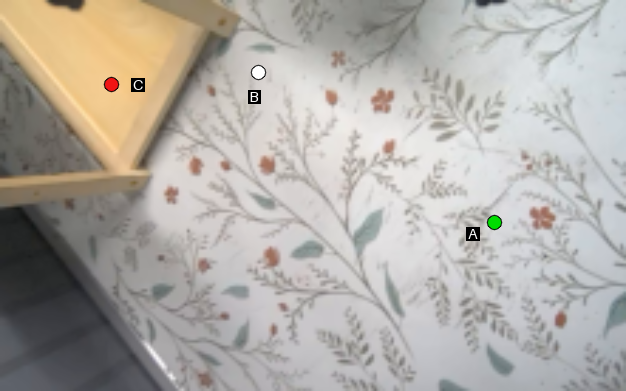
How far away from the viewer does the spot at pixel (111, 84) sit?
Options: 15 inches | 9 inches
15 inches
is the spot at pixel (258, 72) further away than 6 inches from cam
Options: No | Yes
Yes
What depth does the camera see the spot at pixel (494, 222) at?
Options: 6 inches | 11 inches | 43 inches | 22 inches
11 inches
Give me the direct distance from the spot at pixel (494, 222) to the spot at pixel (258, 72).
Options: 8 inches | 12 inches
8 inches
